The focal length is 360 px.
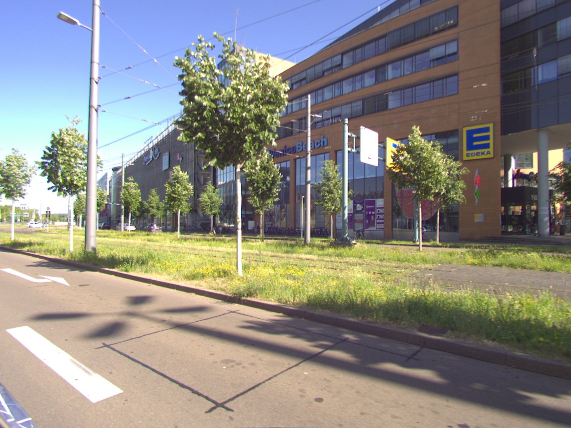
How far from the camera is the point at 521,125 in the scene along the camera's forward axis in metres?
33.3

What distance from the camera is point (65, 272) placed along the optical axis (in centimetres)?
1062

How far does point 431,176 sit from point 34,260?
17512 mm

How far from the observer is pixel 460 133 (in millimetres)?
33821

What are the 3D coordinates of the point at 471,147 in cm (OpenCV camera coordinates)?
(1705, -593, 3294)

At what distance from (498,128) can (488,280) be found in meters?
27.0

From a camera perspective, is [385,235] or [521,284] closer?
[521,284]

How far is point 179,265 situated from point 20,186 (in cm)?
1900

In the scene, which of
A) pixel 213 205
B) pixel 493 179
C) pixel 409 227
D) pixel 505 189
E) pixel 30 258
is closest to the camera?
pixel 30 258

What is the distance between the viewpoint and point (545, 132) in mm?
32053

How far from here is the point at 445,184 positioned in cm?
1746

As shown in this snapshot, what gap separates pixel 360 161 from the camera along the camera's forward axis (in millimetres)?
22107

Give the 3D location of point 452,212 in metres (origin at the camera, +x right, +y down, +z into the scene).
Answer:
(17.94, -0.18, 38.62)

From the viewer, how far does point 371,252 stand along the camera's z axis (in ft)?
59.2

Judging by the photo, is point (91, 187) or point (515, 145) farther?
point (515, 145)

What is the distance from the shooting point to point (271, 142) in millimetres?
8132

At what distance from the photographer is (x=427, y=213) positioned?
118 ft

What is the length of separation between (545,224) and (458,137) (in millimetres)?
10511

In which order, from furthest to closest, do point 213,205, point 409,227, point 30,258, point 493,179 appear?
point 213,205 > point 409,227 > point 493,179 > point 30,258

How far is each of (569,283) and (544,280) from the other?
575mm

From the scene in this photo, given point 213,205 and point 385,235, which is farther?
point 213,205

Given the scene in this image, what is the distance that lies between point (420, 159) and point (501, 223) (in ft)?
61.0

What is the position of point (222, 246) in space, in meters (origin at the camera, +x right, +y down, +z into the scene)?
(-4.31, 2.15, 24.12)
